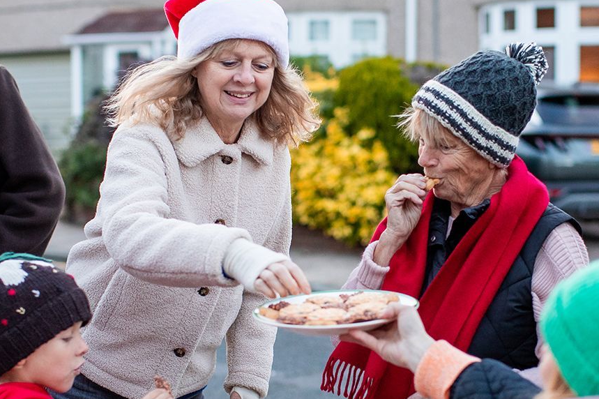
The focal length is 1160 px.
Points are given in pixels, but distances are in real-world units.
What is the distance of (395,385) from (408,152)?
1041 cm

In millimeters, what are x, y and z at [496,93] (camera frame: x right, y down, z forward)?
(501, -269, 2939)

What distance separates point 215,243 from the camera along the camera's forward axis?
2.69m

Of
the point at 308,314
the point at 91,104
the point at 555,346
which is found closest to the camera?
the point at 555,346

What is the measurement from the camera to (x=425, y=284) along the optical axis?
3.07m

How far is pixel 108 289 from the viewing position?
10.4ft

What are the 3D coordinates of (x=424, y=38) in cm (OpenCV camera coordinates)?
(216, -278, 2012)

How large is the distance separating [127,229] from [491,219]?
0.91m

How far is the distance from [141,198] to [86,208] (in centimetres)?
1403

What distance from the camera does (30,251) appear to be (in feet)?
12.9

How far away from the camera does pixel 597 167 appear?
43.4 ft

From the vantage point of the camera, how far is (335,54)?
67.8ft

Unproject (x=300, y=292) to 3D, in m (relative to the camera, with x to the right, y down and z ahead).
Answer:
(0.00, 0.21, 2.65)

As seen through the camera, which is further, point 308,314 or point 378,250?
point 378,250

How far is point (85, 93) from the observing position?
24.7 metres

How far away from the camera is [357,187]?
43.2 ft

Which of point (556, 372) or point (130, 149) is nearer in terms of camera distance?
point (556, 372)

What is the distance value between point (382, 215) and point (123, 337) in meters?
10.8

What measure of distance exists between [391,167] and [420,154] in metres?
10.4

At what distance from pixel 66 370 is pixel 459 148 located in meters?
1.14

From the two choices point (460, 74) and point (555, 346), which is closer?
point (555, 346)

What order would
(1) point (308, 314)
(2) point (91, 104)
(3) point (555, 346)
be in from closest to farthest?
(3) point (555, 346), (1) point (308, 314), (2) point (91, 104)

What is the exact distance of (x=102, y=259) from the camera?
10.6ft
